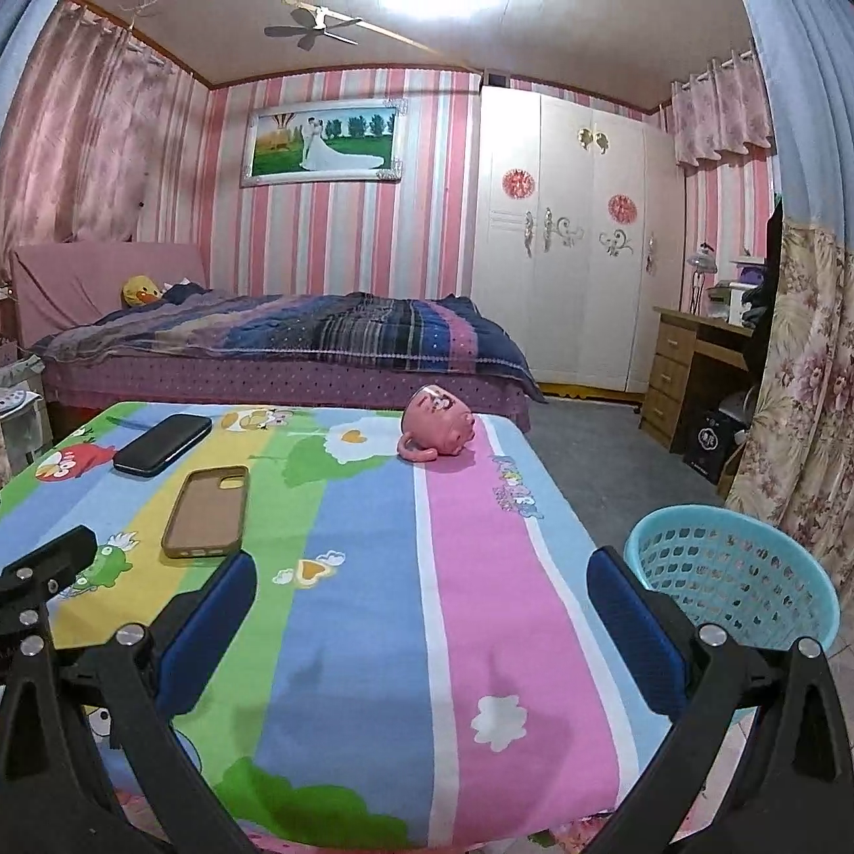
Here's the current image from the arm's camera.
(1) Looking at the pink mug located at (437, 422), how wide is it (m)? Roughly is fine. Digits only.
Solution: 0.08
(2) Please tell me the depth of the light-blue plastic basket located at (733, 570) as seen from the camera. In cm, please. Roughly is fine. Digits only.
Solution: 36
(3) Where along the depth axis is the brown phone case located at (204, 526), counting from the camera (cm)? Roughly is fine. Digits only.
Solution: 33
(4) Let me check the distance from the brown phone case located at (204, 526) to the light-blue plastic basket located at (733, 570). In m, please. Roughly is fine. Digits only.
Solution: 0.58
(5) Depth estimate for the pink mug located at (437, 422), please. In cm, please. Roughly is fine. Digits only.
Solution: 49
